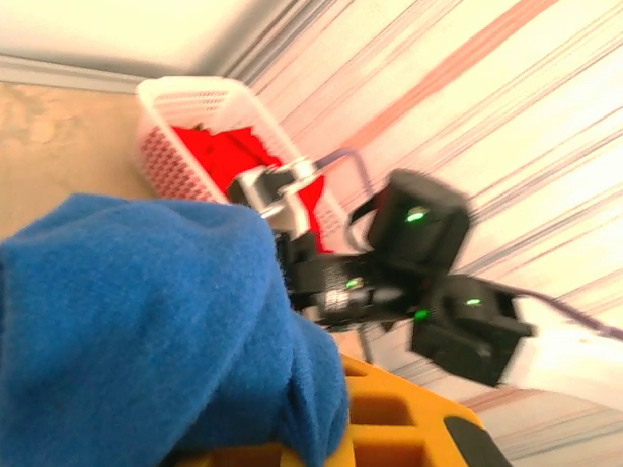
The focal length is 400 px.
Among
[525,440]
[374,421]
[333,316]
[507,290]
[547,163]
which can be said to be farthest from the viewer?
[525,440]

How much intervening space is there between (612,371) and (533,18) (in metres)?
0.513

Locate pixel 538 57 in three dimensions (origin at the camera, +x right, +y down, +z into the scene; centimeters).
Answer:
(33.6, -26.1, 57.4)

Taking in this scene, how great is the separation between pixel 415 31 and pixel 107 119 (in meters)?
0.486

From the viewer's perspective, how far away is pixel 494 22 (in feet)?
1.920

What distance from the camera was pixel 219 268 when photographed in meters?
0.060

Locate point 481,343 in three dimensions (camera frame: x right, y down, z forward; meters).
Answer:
(0.122, 0.079, 0.283)

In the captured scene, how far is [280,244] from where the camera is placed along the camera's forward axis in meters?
0.261

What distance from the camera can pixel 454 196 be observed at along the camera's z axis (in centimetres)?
29.1

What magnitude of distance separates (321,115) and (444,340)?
533 millimetres

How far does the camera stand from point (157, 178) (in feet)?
1.589

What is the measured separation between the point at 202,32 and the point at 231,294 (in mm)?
786

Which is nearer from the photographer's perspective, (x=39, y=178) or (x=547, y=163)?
(x=39, y=178)

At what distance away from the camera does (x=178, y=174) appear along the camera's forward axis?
45.9 cm

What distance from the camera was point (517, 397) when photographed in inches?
27.56

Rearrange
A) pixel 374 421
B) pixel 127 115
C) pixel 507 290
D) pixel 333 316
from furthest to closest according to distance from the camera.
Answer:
pixel 127 115, pixel 507 290, pixel 333 316, pixel 374 421

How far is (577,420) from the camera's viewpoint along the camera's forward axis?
66.8 centimetres

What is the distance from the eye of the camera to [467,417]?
63 millimetres

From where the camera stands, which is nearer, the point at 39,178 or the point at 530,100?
the point at 39,178

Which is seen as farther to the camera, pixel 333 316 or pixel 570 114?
pixel 570 114

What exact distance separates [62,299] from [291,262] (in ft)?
0.680

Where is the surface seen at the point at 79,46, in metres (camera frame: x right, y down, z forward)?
(-0.346, -0.280, 0.579)

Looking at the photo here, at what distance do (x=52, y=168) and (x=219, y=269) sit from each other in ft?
1.487
